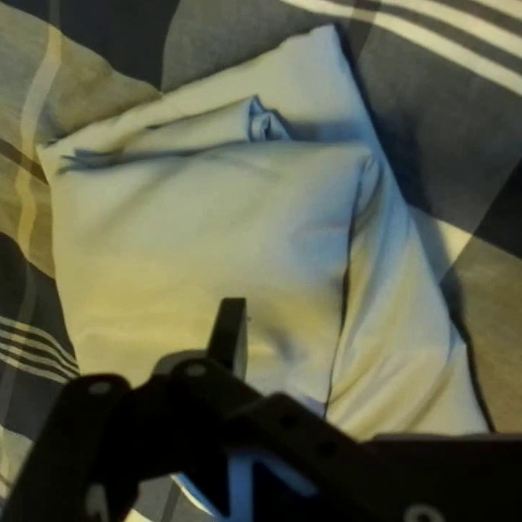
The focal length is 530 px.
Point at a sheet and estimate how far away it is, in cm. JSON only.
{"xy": [202, 246], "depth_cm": 21.0}
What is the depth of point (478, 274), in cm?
22.3
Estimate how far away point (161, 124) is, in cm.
23.5
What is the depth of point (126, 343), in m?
0.247
